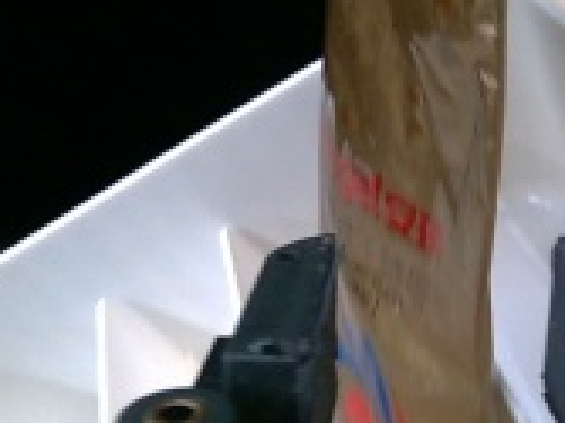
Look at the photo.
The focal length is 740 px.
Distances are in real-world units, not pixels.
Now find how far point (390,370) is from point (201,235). approx. 108 mm
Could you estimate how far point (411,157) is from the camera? approx. 158 mm
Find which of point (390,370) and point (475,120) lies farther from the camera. point (390,370)
